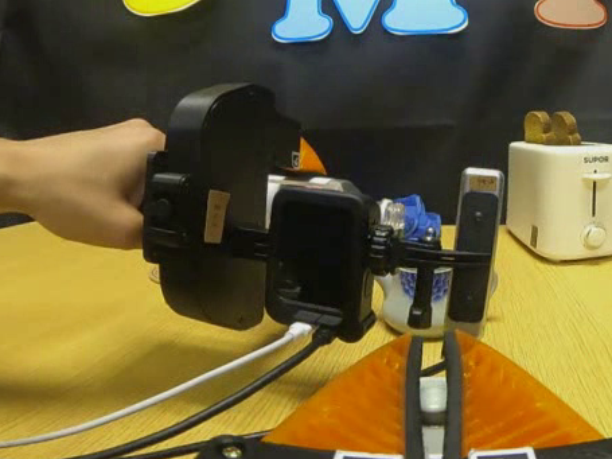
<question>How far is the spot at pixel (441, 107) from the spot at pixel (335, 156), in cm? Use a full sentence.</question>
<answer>Between the spot at pixel (441, 107) and the spot at pixel (335, 156), the distance is 21.0 centimetres.</answer>
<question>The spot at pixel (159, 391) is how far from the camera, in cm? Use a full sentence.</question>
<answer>The depth at the spot at pixel (159, 391) is 27.9 centimetres.</answer>
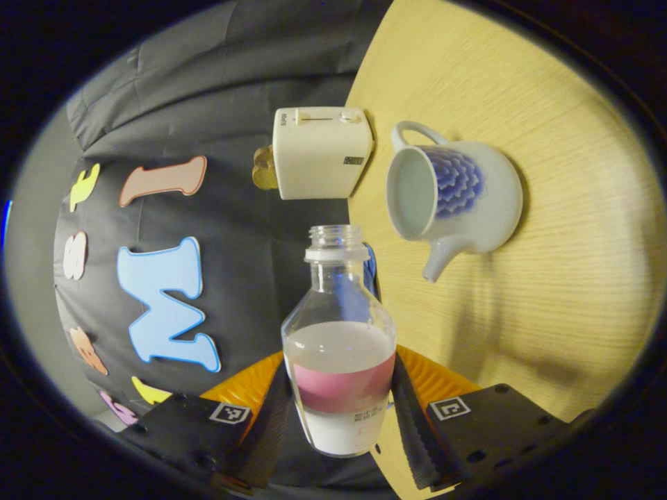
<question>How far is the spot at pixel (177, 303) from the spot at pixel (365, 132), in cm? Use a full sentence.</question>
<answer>Between the spot at pixel (177, 303) and the spot at pixel (365, 132), the distance is 56.1 centimetres.</answer>
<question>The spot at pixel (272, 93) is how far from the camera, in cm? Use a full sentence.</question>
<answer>The depth at the spot at pixel (272, 93) is 46.6 centimetres.</answer>
